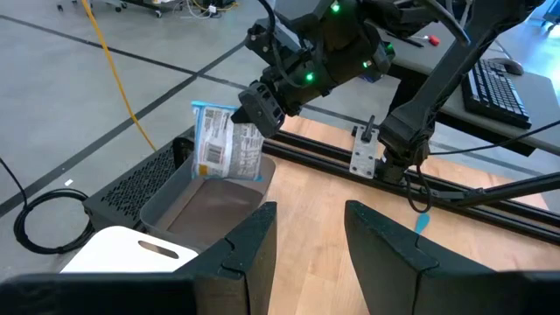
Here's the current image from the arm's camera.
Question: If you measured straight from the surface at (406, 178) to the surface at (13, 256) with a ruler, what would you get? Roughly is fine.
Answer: 5 ft.

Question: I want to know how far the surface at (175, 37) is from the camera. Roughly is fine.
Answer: 11 ft.

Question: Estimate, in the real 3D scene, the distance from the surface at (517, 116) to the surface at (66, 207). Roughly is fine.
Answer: 6 ft.

